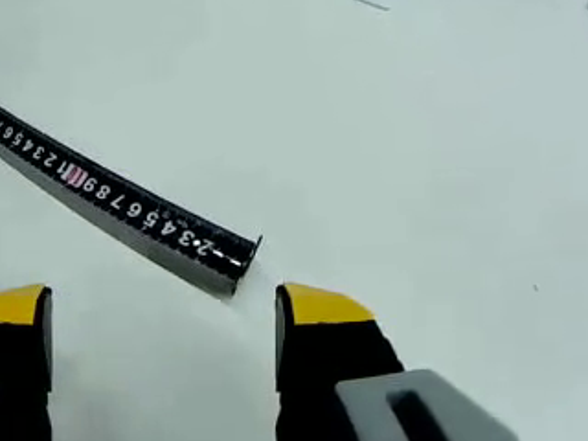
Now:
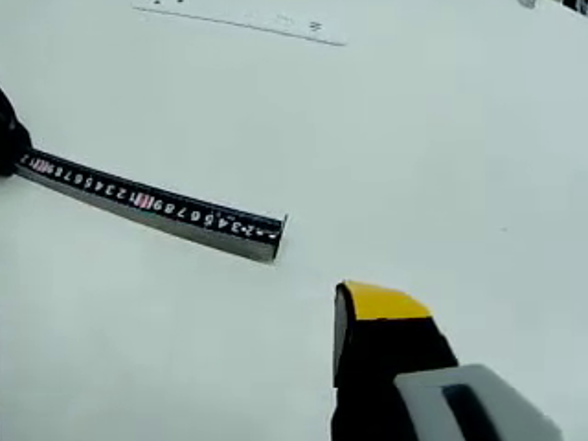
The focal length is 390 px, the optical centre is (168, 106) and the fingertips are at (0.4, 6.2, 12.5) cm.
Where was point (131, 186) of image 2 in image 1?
[63, 153]
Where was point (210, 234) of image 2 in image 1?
[147, 237]
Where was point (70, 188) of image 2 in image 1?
out of view
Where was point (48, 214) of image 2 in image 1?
out of view
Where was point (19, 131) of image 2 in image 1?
out of view
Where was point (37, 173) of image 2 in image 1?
out of view
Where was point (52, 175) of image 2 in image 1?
out of view
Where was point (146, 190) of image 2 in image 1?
[80, 161]
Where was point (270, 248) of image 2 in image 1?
[225, 277]
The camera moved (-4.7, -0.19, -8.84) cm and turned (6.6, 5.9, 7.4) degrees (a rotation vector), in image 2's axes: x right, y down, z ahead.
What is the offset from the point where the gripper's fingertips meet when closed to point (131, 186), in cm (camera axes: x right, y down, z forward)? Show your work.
In image 1: (63, 153)
Lens distortion: small
Corrected for the turn = (63, 153) rotated by (-6.6, -5.9, -7.4) degrees = (26, 218)
Parallax in x = 26 - 131 = -105 px
Pixels from centre = 26 - 168 = -142 px
Depth = (focal length × move right - pixels from centre × move ahead) / parallax = (390 × (-4.7) - (-142) × (-8.84)) / (-105) = (-1833 - 1255.28) / (-105) = -3088.28 / (-105) = 29.4 cm
Right of the camera ≈ -2.9 cm
Down from the camera ≈ 6.2 cm
Offset = (right, down, depth) - fingertips = (-2.9, 6.2, 29.4) - (0.4, 6.2, 12.5) = (-3.3, 0.0, 16.9) cm
Between the fingers? no
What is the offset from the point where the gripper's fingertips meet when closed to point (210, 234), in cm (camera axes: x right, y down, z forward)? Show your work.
In image 1: (147, 237)
Lens distortion: small
Corrected for the turn = (147, 237) rotated by (-6.6, -5.9, -7.4) degrees = (126, 295)
Parallax in x = 126 - 210 = -84 px
Pixels from centre = 126 - 168 = -42 px
Depth = (focal length × move right - pixels from centre × move ahead) / parallax = (390 × (-4.7) - (-42) × (-8.84)) / (-84) = (-1833 - 371.28) / (-84) = -2204.28 / (-84) = 26.2 cm
Right of the camera ≈ 2.9 cm
Down from the camera ≈ 9.0 cm
Offset = (right, down, depth) - fingertips = (2.9, 9.0, 26.2) - (0.4, 6.2, 12.5) = (2.5, 2.8, 13.7) cm
Between the fingers? no
